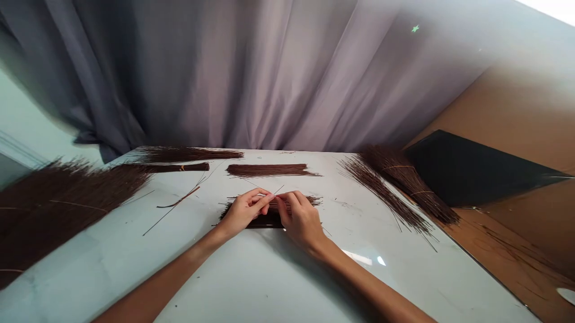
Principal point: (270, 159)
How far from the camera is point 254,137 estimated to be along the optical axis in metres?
0.61

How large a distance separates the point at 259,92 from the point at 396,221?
61.7cm

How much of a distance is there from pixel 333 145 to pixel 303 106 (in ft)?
0.99

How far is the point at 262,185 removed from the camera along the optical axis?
0.42m

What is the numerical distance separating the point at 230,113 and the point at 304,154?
1.268ft

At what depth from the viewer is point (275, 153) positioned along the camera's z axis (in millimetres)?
643

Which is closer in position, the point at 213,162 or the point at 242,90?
the point at 242,90

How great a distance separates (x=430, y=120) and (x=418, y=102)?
0.13m

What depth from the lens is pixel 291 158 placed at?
60.5 cm

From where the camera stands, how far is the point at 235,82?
1.425ft

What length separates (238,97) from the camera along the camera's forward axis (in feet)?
1.51

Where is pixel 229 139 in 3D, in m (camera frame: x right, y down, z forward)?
(-0.181, -0.114, 0.614)

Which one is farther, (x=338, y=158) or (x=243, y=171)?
(x=338, y=158)

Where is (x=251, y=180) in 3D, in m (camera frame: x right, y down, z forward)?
(-0.061, 0.094, 0.452)

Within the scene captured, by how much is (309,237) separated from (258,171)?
305 millimetres

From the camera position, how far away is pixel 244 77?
0.42 metres

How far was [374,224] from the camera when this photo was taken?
349 millimetres

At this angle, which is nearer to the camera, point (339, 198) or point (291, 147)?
point (339, 198)

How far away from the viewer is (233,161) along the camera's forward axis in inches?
21.94

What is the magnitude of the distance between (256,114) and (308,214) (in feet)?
1.48

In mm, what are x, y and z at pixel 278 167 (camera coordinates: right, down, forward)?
(29, 44, 526)
